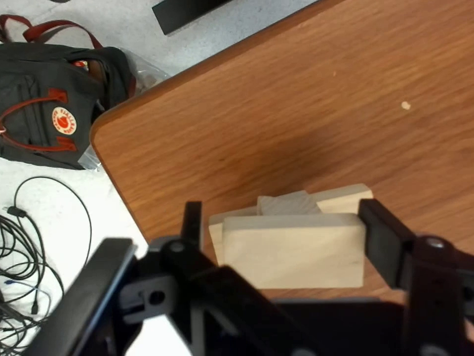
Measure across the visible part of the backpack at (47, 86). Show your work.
True span: about 34.1 cm
Endpoints: (40, 165), (54, 20)
Span in the image = sqrt((54 - 40)^2 + (165 - 20)^2) = 146 px
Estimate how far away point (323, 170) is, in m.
0.226
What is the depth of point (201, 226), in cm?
13.5
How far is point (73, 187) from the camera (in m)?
0.972
